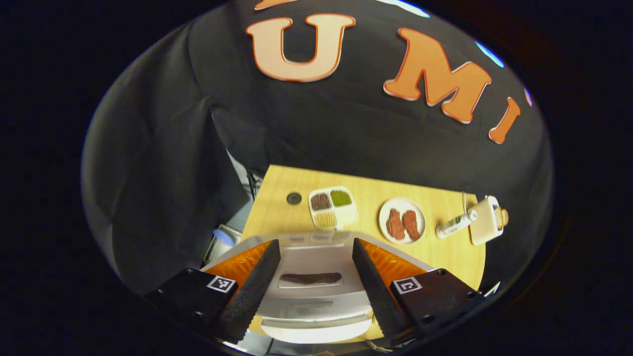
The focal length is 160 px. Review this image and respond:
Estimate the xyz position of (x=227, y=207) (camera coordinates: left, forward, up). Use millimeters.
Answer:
(626, 971, -208)

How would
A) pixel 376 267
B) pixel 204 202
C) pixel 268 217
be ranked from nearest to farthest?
pixel 376 267, pixel 268 217, pixel 204 202

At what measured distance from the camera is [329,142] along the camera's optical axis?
1.718 ft

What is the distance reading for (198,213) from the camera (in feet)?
2.108

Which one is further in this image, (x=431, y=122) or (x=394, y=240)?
(x=394, y=240)

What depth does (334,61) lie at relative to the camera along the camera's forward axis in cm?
28.3

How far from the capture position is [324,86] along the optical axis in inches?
13.73

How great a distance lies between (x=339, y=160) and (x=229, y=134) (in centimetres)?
58.5

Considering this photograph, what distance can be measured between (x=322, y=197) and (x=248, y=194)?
3.189ft

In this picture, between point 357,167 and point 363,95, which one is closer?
point 363,95

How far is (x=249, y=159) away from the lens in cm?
86.8

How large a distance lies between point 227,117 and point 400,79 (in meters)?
0.713

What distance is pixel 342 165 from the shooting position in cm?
62.6

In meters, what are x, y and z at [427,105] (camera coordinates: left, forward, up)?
(-0.323, 0.325, 0.250)

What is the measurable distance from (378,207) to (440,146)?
1.198 feet

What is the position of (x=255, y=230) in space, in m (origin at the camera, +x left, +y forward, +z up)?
(0.215, 0.508, -0.199)

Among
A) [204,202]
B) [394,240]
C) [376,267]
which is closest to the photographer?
[376,267]

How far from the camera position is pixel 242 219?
1212mm

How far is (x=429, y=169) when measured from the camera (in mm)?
552

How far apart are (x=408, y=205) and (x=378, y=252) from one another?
535 millimetres

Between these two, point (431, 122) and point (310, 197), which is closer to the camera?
point (431, 122)

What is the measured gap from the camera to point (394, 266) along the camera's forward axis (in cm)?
8.9

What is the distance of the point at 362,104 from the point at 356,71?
11.1 centimetres
